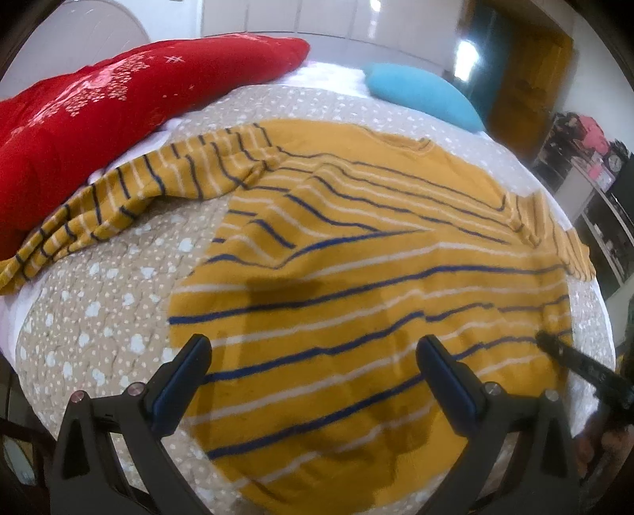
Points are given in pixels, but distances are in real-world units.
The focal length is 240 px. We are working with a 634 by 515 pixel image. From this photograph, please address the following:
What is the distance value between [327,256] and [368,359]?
0.073m

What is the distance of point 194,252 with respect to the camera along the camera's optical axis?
17.2 cm

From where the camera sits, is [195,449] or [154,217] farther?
[154,217]

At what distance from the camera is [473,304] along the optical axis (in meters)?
0.161

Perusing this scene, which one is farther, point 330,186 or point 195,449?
point 330,186

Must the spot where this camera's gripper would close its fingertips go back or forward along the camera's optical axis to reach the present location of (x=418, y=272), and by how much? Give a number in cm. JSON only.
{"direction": "forward", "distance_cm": 4.1}

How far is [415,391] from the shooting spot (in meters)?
0.118

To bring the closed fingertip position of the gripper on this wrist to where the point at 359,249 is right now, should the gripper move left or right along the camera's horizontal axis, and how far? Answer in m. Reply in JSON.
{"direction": "right", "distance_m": 0.032}

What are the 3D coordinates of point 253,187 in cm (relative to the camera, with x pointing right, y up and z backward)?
(-6.0, 7.6, -22.3)

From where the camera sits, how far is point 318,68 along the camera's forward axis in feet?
2.702

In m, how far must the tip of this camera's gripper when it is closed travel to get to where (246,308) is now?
0.042

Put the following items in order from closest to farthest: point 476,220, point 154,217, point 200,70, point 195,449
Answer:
1. point 195,449
2. point 154,217
3. point 476,220
4. point 200,70

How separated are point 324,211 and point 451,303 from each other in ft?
0.419

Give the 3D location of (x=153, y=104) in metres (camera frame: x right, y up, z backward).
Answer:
(-0.254, 0.254, -0.257)

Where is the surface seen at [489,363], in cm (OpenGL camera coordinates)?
(12.5, -7.0, -13.1)

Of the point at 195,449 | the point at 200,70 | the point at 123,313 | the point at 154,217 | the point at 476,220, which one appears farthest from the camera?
the point at 200,70

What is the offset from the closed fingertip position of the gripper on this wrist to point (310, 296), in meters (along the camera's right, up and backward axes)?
(-0.002, 0.015, -0.021)

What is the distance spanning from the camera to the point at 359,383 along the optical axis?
121 millimetres

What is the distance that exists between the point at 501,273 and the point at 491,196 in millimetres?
187

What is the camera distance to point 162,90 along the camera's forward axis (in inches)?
10.13

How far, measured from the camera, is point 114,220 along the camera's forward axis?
0.153 metres

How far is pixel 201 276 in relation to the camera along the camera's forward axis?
13.7cm

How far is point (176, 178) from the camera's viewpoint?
0.183m

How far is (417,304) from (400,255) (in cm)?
4.2

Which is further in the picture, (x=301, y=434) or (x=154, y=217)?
(x=154, y=217)

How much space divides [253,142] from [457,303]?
0.282 metres
